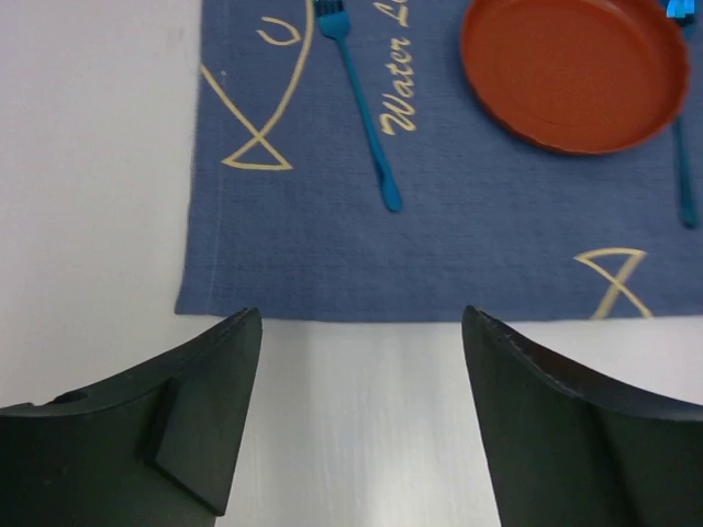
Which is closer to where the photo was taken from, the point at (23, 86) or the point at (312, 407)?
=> point at (312, 407)
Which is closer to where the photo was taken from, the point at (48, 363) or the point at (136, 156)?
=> point at (48, 363)
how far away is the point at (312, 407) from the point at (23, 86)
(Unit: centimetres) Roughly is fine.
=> 33
